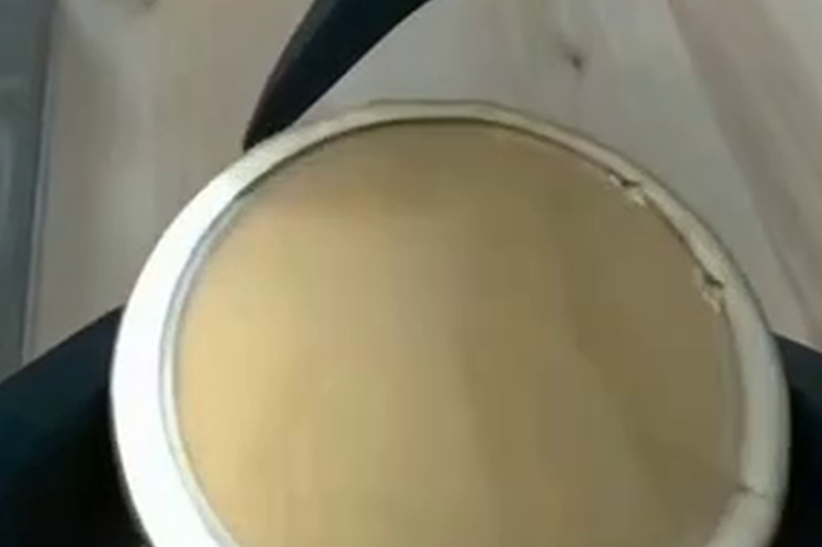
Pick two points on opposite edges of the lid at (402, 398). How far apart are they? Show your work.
Real size ≈ 5.6 cm
Edge pixels: (113, 398), (783, 398)
Size in pixels = 783 − 113 = 670 px
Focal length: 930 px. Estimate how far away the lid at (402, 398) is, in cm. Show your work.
Distance = focal length × real size ÷ size in pixels = 930 × 5.6 ÷ 670 = 7.8 cm
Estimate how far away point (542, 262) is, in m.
0.084
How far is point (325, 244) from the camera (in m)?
0.086
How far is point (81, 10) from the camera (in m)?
0.267
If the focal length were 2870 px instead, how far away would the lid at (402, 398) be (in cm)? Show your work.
Distance = focal length × real size ÷ size in pixels = 2870 × 5.6 ÷ 670 = 24.0 cm
